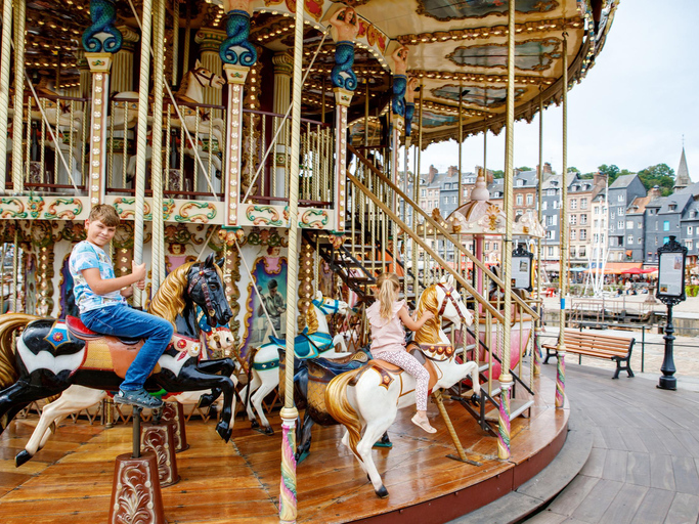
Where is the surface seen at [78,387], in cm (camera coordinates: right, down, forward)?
(-214, 99, 423)

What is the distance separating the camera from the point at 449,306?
5.19 meters

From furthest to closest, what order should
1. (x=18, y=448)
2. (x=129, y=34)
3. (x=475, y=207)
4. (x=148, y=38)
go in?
(x=475, y=207)
(x=129, y=34)
(x=18, y=448)
(x=148, y=38)

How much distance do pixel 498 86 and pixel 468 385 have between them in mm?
6163

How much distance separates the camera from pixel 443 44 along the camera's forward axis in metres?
8.55

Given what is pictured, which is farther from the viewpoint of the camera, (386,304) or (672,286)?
(672,286)

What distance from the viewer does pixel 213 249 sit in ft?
22.1

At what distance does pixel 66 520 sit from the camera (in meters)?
3.84

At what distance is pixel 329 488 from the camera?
178 inches

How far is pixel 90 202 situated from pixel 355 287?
3284mm

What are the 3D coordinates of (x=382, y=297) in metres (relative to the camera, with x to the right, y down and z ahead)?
(0.29, 0.32, 4.76)

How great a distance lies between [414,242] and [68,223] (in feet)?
14.2

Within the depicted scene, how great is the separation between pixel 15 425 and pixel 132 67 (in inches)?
201

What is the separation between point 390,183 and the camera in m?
8.67

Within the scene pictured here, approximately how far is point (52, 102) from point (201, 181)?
211 centimetres

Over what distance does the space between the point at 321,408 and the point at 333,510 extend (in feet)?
2.93

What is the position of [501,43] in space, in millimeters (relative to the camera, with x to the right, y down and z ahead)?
(2439, -3493, 8493)

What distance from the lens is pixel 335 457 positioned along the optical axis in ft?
17.4

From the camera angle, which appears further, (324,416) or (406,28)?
(406,28)

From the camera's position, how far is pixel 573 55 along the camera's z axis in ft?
29.4

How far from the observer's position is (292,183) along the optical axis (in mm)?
3943

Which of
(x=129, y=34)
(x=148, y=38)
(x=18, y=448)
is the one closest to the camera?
(x=148, y=38)
